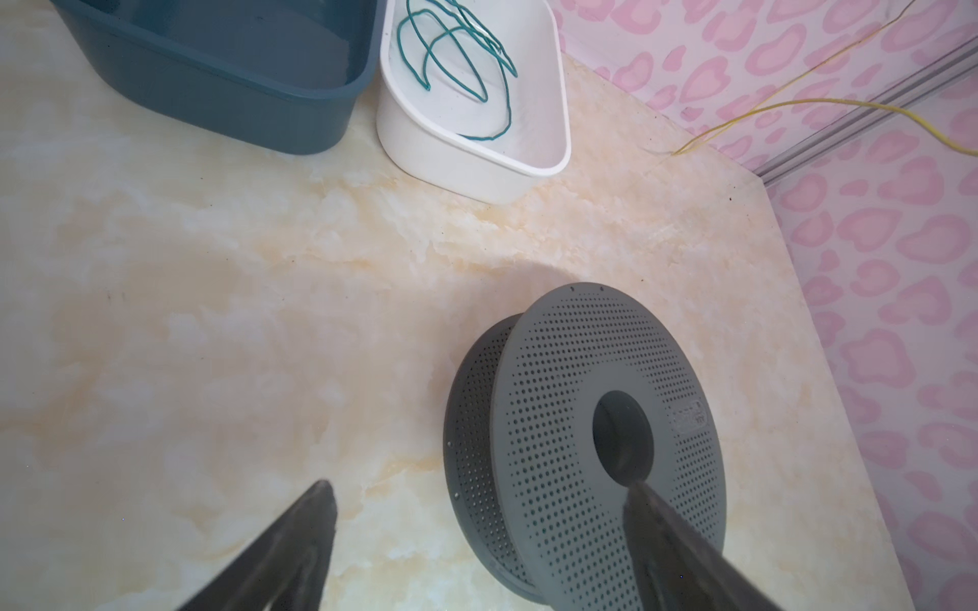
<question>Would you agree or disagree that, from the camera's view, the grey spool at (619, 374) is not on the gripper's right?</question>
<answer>disagree</answer>
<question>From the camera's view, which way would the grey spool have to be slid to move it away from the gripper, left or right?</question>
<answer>right</answer>
